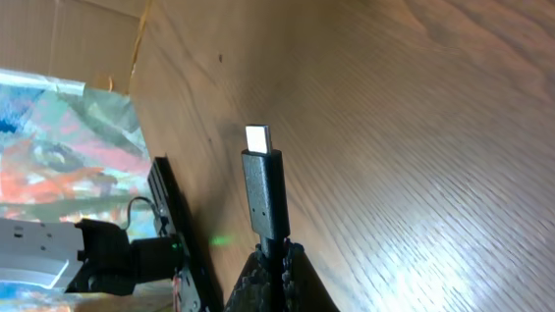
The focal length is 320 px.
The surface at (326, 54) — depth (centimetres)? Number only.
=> 30.2
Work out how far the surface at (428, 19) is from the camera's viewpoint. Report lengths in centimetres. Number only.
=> 22.8
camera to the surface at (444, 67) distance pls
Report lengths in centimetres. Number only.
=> 21.9
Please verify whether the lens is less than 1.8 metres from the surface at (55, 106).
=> Yes
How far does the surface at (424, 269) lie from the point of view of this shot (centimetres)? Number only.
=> 22.0
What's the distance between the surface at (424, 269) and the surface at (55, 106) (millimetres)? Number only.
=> 933
